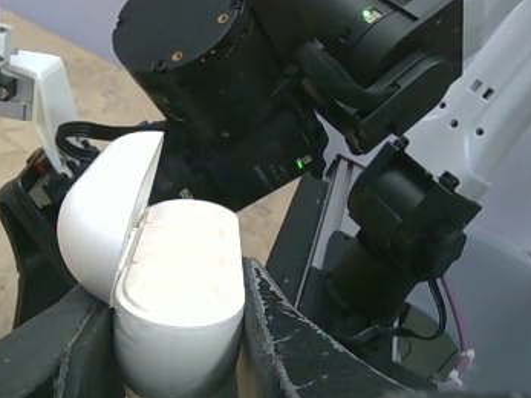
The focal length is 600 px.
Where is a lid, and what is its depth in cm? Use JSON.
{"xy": [103, 208], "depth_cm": 10.8}
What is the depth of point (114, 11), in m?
0.78
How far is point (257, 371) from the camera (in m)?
0.08
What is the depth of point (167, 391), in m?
0.10
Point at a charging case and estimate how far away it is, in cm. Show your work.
Position in the image: (164, 260)
Edge pixels: (105, 150), (223, 383)
Apparent size = √((223 − 105)² + (383 − 150)²) = 261 px
True size ≈ 5.2 cm
Depth = focal length × true size ÷ apparent size = 600 × 5.2 ÷ 261 = 12.0 cm
